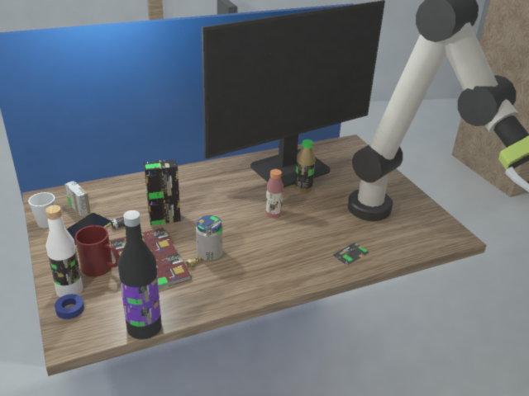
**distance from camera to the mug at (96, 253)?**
Roughly 1.34 metres.

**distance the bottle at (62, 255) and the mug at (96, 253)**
I get 0.11 metres.

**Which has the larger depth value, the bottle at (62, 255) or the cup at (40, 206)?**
The cup is the more distant one.

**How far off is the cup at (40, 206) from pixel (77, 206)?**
Close to 0.11 metres.

